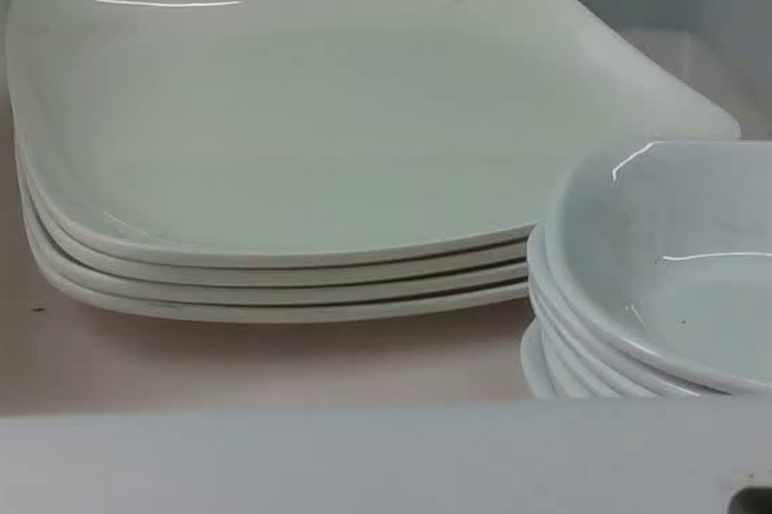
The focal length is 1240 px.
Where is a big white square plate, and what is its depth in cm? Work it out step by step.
Position in the image: (318, 114)
Edges: (22, 140), (669, 75)
Size in the image = sqrt((669 - 22)^2 + (140 - 75)^2) = 650 px
Physical size ≈ 23.3 cm
Depth = focal length * physical size / size in the image = 1240 * 23.3 / 650 = 44.4 cm
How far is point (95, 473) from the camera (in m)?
0.133
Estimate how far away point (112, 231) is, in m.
0.368
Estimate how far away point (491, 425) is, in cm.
13.7
